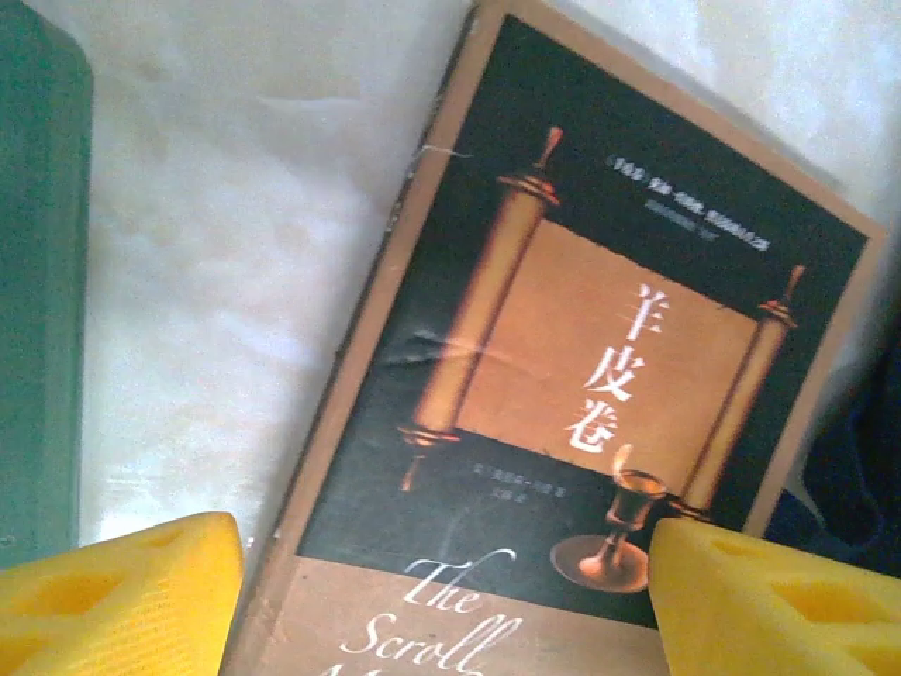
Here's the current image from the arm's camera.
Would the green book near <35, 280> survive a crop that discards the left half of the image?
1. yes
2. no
2.
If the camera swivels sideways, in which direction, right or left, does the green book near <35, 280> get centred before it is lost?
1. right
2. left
2.
